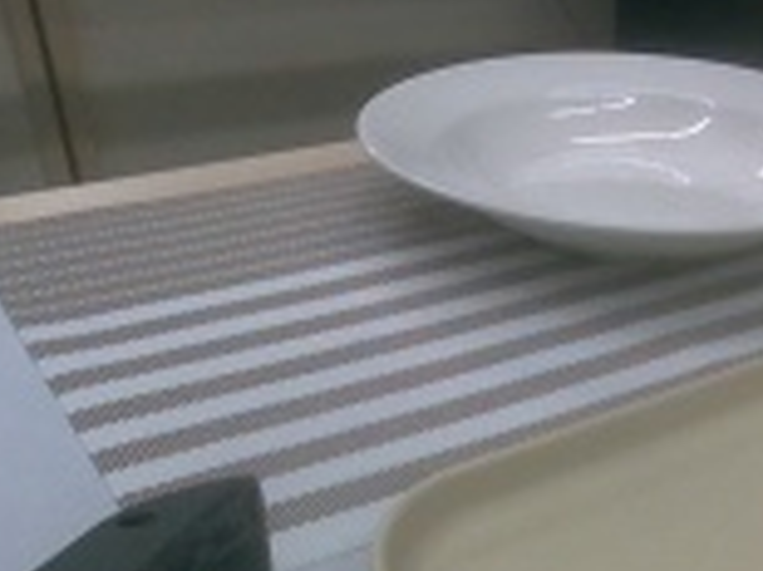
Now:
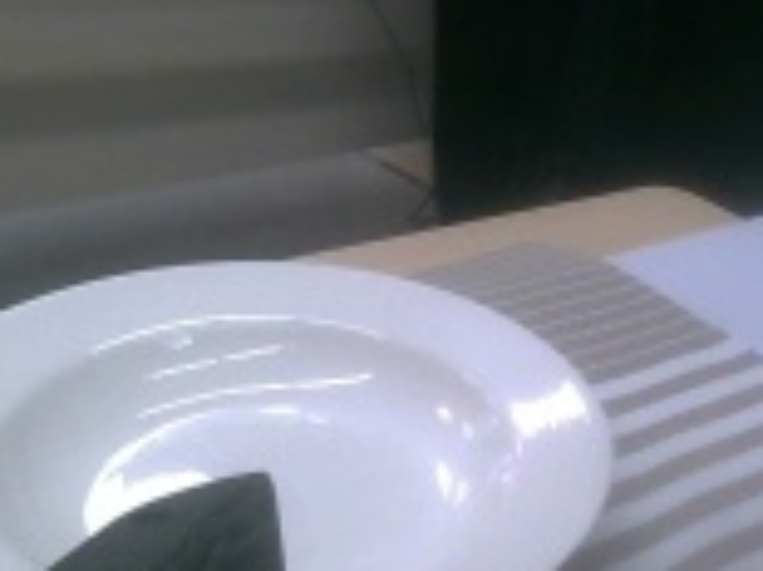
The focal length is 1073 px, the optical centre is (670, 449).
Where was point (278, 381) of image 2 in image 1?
[621, 136]
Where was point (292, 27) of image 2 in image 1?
[486, 15]
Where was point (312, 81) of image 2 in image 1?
hidden
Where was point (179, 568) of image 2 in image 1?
on the gripper
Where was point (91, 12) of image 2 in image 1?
[318, 8]
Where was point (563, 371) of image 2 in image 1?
out of view
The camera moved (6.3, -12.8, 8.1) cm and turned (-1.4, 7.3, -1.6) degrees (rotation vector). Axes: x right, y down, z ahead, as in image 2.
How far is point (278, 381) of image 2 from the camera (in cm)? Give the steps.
Same point in image 1: (621, 136)
Lens distortion: small
Without the rotation = (621, 136) rotated by (1.4, -7.3, 1.6) degrees = (491, 100)
Parallax in y = 100 - 381 = -281 px
Pixels from centre = 100 - 449 = -349 px
Depth = (focal length * move down - pixels from centre * move ahead) / parallax = (1073 * (-12.8) - (-349) * 8.1) / (-281) = (-13734.4 - (-2826.9)) / (-281) = -10907.5 / (-281) = 38.8 cm
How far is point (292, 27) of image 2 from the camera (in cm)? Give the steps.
Same point in image 1: (486, 15)
Lens distortion: small
Without the rotation = (486, 15) rotated by (1.4, -7.3, 1.6) degrees = (352, -37)
Parallax in y = -37 - 27 = -64 px
Pixels from centre = -37 - 449 = -486 px
Depth = (focal length * move down - pixels from centre * move ahead) / parallax = (1073 * (-12.8) - (-486) * 8.1) / (-64) = (-13734.4 - (-3936.6)) / (-64) = -9797.8 / (-64) = 153.1 cm
